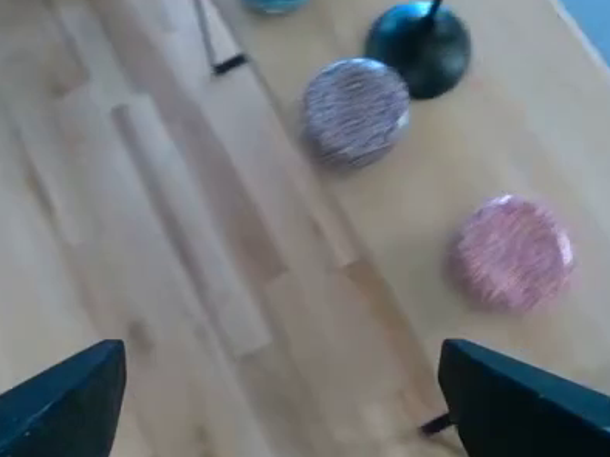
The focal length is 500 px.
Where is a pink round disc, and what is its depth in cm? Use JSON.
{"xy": [511, 262], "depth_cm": 26.5}
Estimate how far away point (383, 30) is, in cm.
33.0
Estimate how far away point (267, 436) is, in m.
0.447
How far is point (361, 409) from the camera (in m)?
0.446
